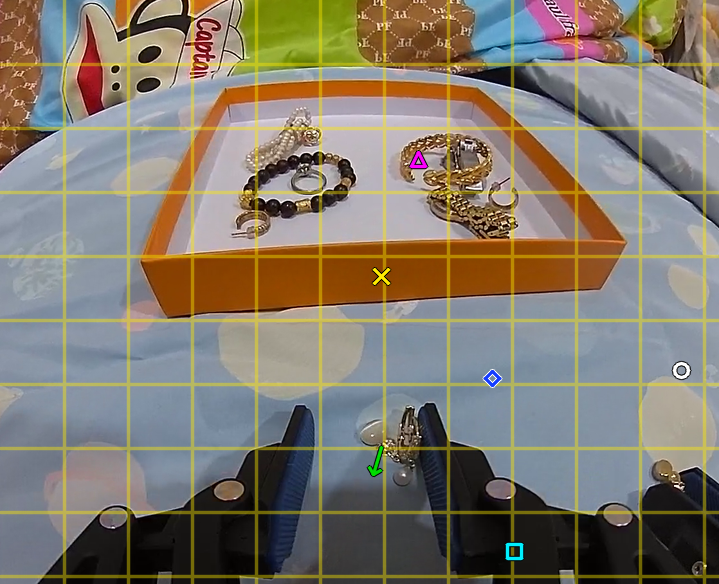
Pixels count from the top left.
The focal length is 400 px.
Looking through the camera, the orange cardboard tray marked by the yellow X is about 0.150 meters away.
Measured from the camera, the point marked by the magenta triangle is 0.249 meters away.
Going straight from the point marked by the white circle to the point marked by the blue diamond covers 0.103 meters.
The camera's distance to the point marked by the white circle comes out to 0.139 meters.
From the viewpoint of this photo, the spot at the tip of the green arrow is 0.114 meters away.
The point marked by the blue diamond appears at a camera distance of 0.138 meters.
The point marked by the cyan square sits 0.055 meters from the camera.
